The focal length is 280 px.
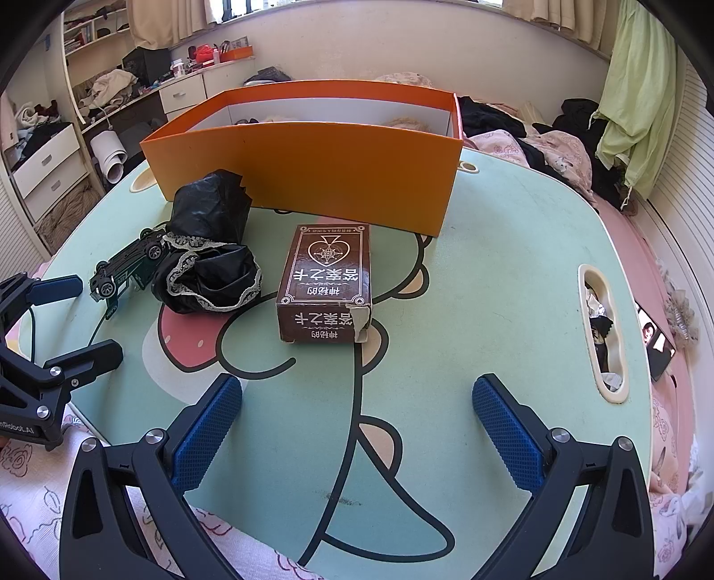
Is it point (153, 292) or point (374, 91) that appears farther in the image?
point (374, 91)

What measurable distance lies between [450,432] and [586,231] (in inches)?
8.68

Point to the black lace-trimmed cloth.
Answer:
(209,263)

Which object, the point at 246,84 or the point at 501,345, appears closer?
the point at 501,345

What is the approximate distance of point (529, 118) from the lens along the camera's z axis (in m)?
0.798

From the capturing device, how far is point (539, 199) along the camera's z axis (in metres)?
0.199

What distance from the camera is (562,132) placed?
600 mm

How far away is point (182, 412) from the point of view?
0.073 meters

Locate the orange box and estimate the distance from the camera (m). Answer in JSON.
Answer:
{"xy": [308, 174], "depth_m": 0.146}

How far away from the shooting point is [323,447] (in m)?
0.098

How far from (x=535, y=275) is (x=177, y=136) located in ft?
0.842

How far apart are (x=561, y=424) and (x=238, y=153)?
0.233 metres

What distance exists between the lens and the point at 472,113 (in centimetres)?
60.2

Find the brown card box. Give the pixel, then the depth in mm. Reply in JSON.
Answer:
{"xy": [327, 285], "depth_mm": 115}

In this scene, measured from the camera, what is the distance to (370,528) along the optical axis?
0.078 m

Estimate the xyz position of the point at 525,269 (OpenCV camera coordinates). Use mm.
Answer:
(109, -19, 151)

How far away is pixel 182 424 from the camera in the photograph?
0.067m

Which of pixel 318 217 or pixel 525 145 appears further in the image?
pixel 525 145

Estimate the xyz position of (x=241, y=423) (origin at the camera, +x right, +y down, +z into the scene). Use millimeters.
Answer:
(-49, 53, 102)

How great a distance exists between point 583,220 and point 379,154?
0.215 m
